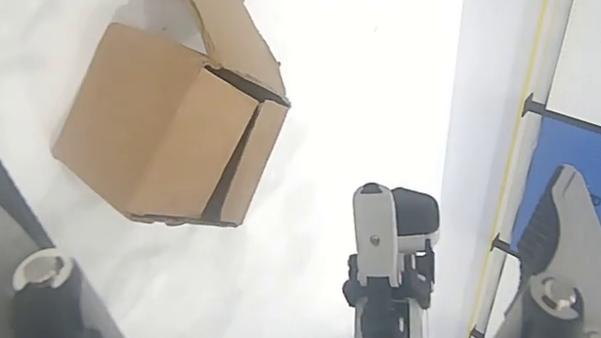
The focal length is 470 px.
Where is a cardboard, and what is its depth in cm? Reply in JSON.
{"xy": [172, 130], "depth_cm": 21.5}
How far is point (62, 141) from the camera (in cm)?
25.5
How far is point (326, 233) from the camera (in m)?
0.537
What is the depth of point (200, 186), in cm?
23.6
